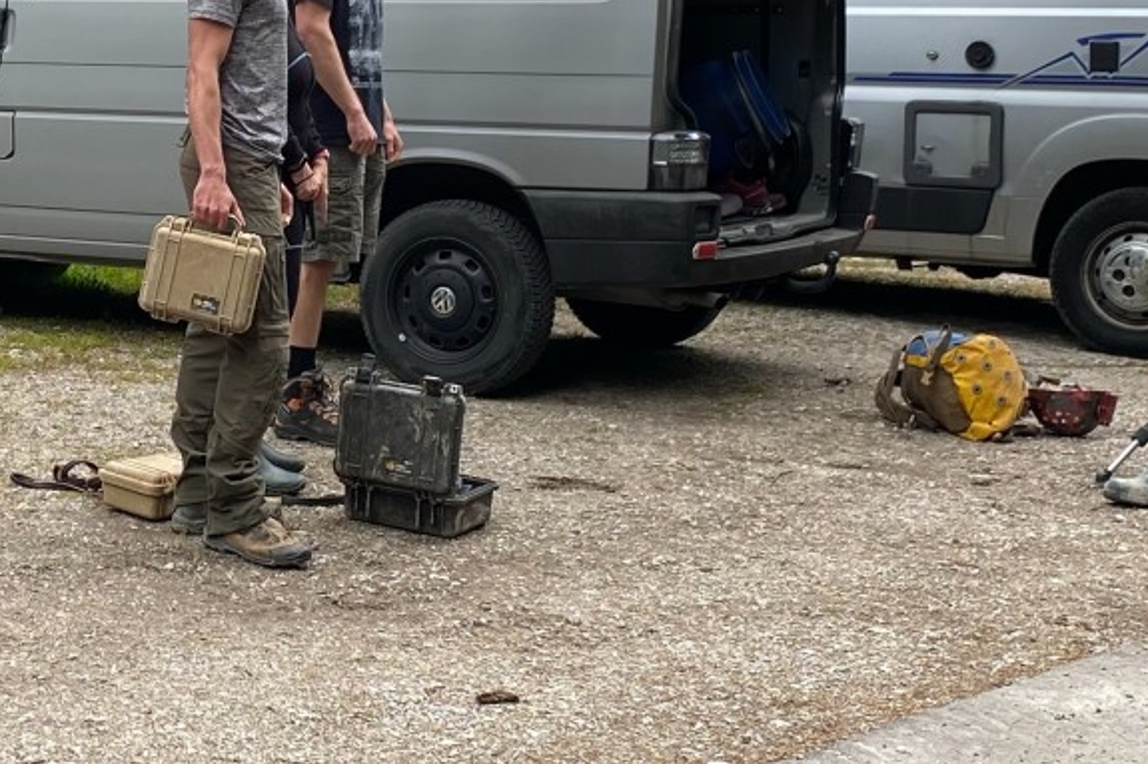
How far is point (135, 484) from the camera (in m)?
5.914
